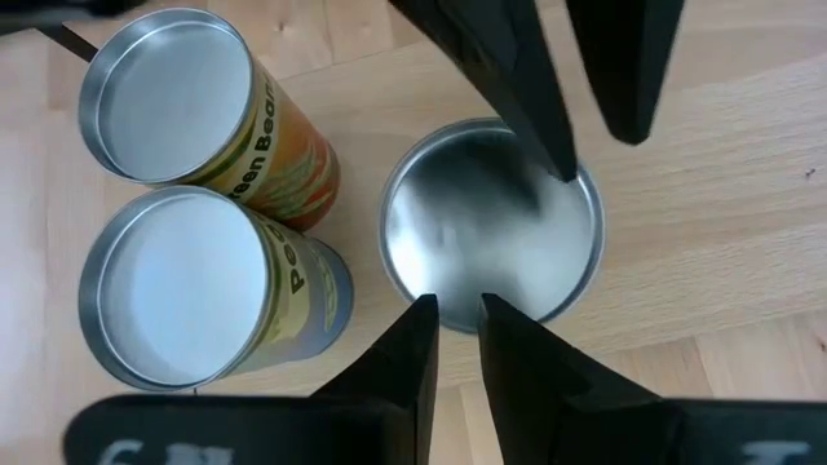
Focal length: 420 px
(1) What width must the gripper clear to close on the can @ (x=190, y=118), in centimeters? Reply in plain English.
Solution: Width-wise, the can @ (x=190, y=118) comes in at 5.5 centimeters.
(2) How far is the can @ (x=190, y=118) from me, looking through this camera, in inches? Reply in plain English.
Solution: In camera coordinates, the can @ (x=190, y=118) has a depth of 5.9 inches.
